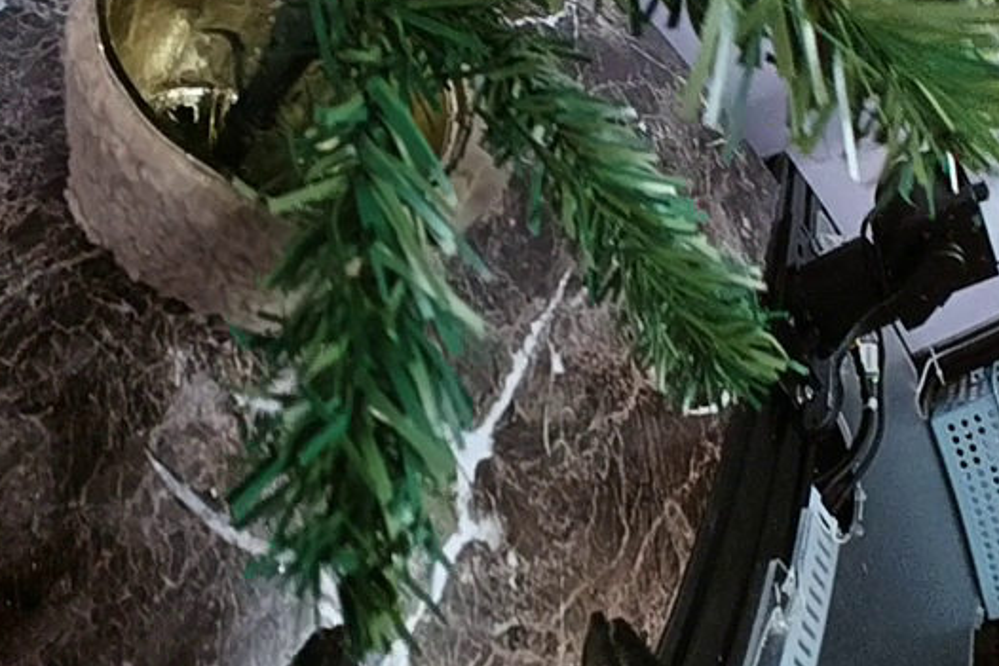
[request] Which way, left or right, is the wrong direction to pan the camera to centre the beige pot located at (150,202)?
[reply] right
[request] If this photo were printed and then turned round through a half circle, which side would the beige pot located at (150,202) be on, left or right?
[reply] right
